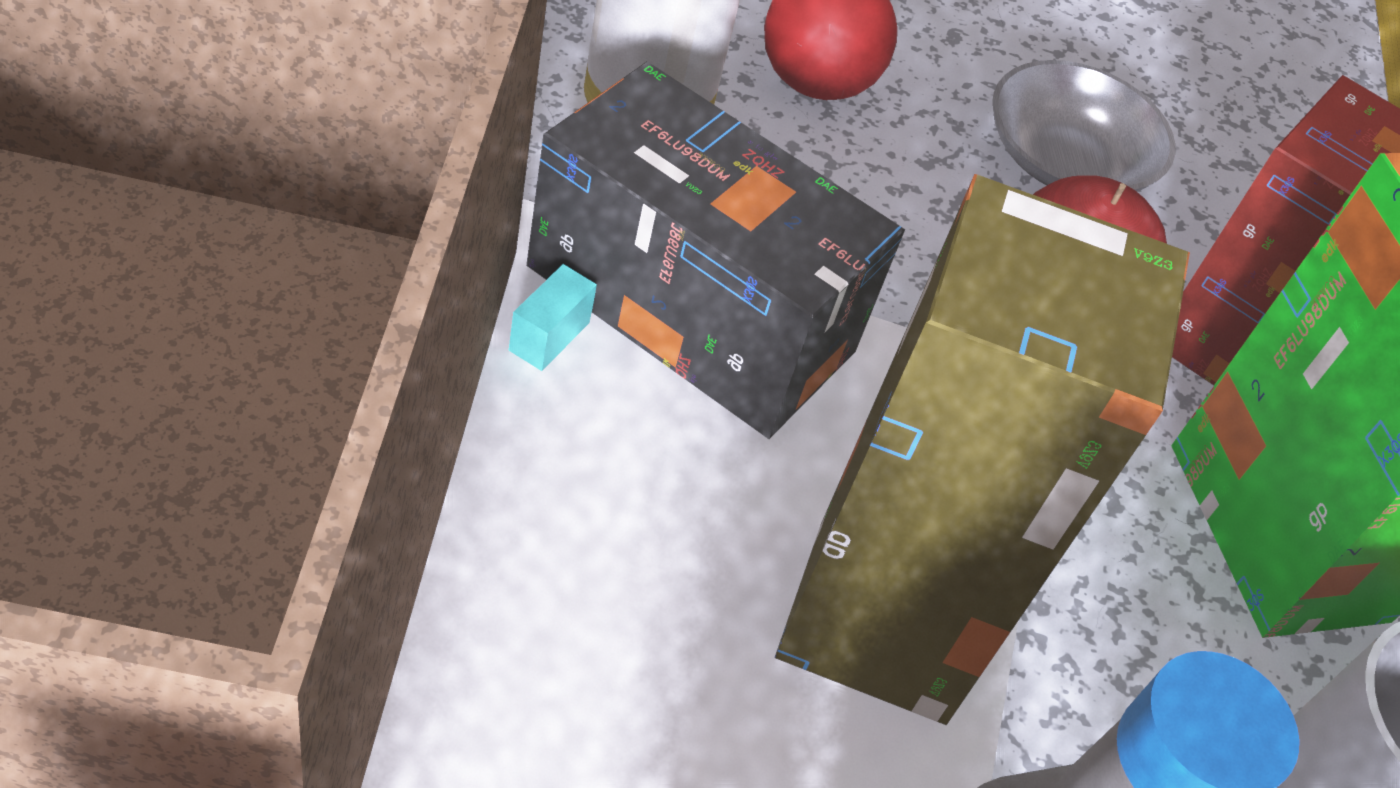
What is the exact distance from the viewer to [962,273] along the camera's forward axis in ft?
1.365

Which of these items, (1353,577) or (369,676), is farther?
(1353,577)

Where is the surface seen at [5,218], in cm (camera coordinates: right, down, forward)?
(-27.8, -7.0, 60.7)

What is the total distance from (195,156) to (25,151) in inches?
2.95

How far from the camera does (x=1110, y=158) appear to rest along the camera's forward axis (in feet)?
2.484

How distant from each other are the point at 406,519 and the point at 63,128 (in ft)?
0.895

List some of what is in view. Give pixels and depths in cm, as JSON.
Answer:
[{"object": "block", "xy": [551, 317], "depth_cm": 59.8}, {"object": "bowl", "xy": [1081, 125], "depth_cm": 76.9}]

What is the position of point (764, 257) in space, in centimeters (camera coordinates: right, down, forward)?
(2.4, -5.1, 56.5)

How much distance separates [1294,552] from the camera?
0.574 metres

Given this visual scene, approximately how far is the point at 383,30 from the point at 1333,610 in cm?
42.4

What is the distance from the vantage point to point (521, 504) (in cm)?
57.1

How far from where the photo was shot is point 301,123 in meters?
0.596

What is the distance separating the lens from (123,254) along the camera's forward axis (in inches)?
23.88

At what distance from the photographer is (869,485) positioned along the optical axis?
1.510 ft

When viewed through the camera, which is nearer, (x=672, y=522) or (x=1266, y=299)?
(x=672, y=522)

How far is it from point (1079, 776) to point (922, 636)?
0.187 m

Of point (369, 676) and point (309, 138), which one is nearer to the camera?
point (369, 676)

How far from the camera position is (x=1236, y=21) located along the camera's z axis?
2.816 ft
